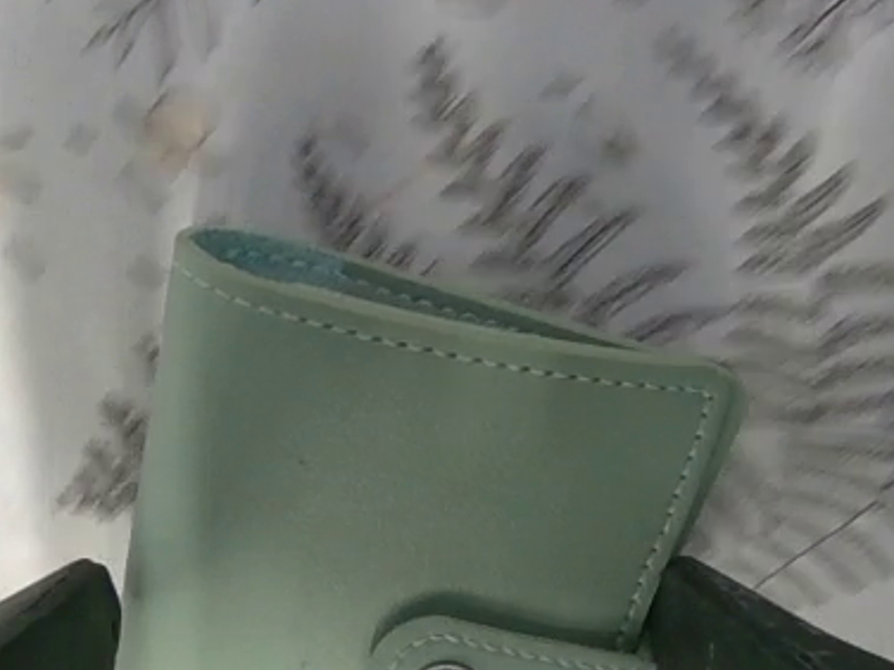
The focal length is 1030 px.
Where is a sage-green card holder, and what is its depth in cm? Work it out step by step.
Position in the image: (431, 466)
Endpoints: (137, 519), (642, 654)
Span in pixels = √((642 − 137)² + (654 − 519)²) = 523 px
Actual span ≈ 7.2 cm
Depth = focal length × actual span ÷ span in pixels = 1030 × 7.2 ÷ 523 = 14.2 cm
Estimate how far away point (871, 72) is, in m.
0.121
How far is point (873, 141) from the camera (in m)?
0.124
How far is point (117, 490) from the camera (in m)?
0.162
